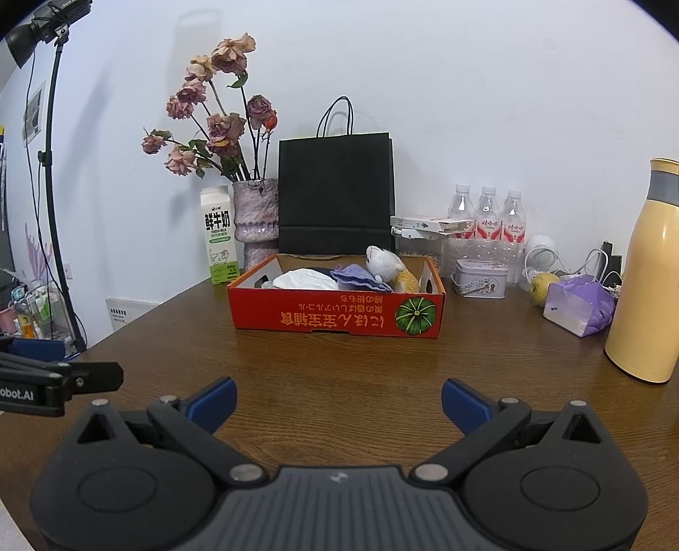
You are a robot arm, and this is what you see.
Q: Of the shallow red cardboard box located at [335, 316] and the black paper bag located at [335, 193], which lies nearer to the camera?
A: the shallow red cardboard box
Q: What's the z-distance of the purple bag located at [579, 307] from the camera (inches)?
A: 16.6 in
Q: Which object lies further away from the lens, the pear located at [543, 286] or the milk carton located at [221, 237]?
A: the milk carton
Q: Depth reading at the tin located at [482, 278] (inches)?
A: 23.1 in
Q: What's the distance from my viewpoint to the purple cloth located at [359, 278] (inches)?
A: 17.5 in
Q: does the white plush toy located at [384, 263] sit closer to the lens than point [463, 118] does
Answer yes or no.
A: yes
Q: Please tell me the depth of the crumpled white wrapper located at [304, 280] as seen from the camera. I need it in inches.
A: 20.6 in
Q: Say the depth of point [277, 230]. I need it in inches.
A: 27.9 in
